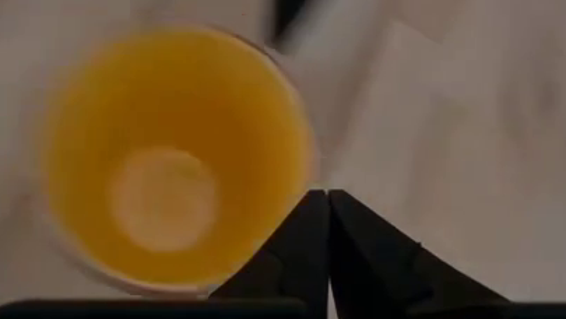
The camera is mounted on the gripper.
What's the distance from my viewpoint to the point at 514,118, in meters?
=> 0.32 meters
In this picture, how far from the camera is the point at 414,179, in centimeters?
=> 28 centimeters
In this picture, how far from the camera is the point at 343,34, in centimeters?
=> 29 centimeters
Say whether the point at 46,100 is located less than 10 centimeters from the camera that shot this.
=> no
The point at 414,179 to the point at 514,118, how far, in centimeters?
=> 10 centimeters
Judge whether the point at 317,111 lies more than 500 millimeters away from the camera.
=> no
